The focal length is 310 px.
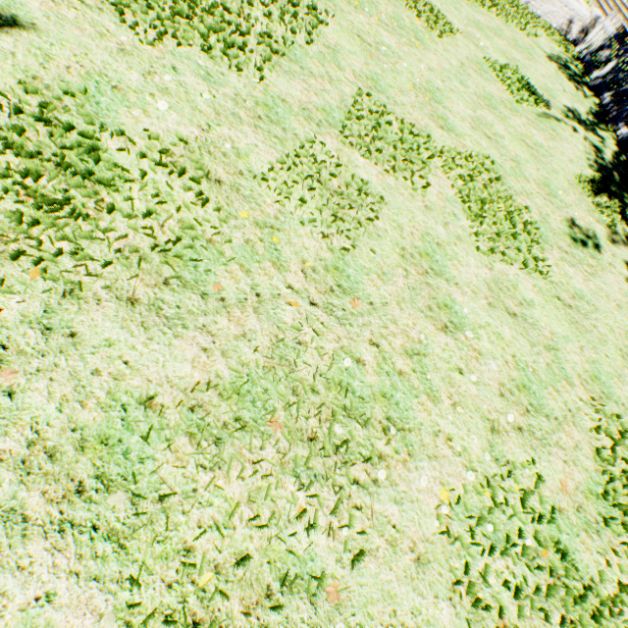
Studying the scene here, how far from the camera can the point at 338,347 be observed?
2.95 metres

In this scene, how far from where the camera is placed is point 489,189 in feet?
17.0

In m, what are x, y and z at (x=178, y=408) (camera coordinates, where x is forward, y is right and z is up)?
(2.25, -0.97, -0.68)

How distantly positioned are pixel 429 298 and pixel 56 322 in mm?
3492

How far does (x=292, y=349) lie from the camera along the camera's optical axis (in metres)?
2.77

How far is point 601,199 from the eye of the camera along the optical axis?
7051mm

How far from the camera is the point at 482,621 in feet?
8.10

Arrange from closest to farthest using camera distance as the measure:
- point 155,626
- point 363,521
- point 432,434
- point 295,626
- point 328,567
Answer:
point 155,626, point 295,626, point 328,567, point 363,521, point 432,434

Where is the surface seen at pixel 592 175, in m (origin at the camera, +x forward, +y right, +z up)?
(7.51, 6.65, 3.32)

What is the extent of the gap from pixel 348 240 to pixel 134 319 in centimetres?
229

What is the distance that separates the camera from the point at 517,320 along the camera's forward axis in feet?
13.7

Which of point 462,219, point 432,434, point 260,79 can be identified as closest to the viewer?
point 432,434

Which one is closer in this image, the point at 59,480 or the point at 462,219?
the point at 59,480

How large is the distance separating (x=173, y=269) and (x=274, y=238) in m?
1.02

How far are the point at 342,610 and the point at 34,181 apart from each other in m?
3.91

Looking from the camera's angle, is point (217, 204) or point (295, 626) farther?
point (217, 204)

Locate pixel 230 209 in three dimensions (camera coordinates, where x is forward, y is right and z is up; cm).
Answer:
(311, -83, 103)

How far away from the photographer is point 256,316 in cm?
276

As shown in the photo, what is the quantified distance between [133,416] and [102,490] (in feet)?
1.45

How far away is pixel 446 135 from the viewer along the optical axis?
18.0 ft

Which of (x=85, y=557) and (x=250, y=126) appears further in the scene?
(x=250, y=126)

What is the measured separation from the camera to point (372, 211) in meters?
3.90

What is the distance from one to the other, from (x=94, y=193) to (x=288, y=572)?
3.25 meters
